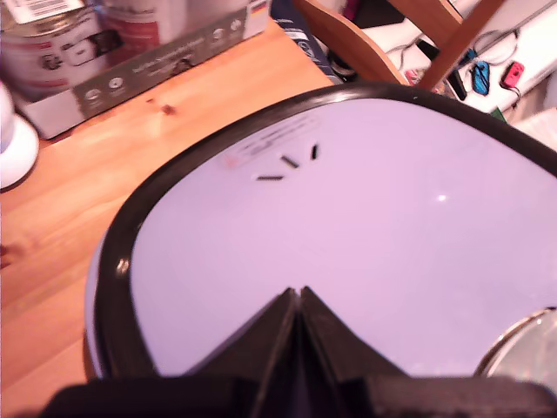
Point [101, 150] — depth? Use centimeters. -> 43.0
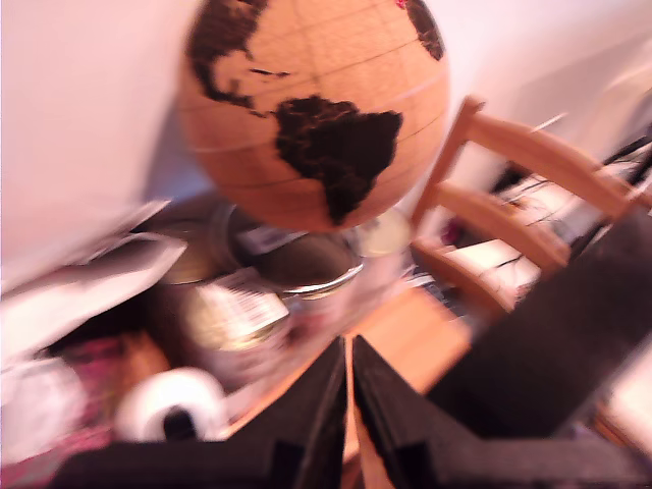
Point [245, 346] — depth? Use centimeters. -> 47.6
